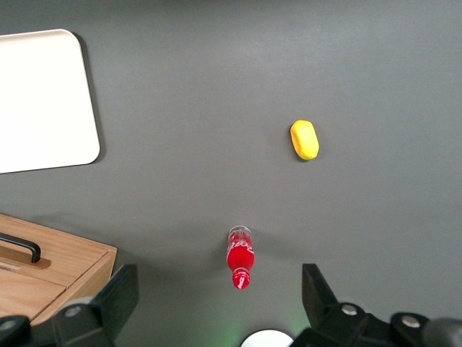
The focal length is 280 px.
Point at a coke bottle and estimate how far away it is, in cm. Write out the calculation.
Position in the image: (241, 256)
Opposite edges: (227, 257), (253, 257)
Span in pixels = 253 - 227 = 26 px
Physical span ≈ 4.9 cm
Depth = focal length × physical span / span in pixels = 280 × 4.9 / 26 = 52.8 cm
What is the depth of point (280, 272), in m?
0.639
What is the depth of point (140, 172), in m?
0.597
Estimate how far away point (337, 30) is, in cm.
56.2
